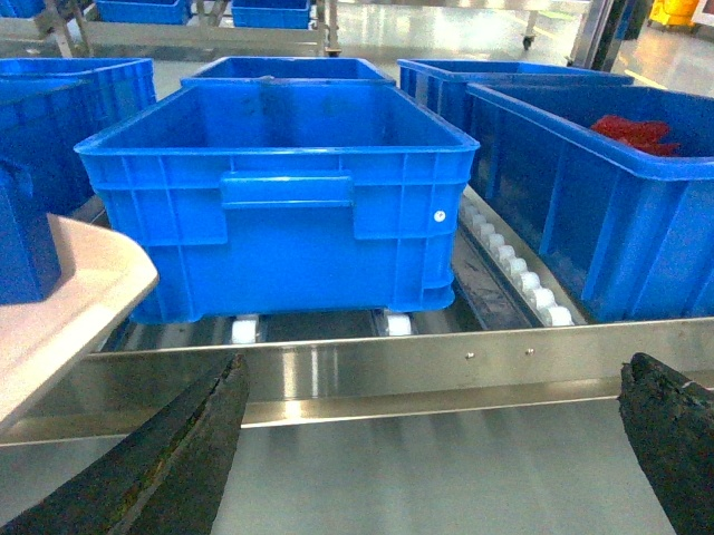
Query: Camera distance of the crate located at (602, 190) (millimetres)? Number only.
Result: 426
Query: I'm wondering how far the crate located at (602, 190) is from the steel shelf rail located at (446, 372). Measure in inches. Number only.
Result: 9.1
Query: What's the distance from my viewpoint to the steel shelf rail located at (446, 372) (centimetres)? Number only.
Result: 41.4
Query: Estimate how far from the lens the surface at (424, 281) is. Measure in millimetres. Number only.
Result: 420
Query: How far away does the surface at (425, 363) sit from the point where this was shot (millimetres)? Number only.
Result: 404
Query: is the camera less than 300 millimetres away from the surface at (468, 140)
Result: No
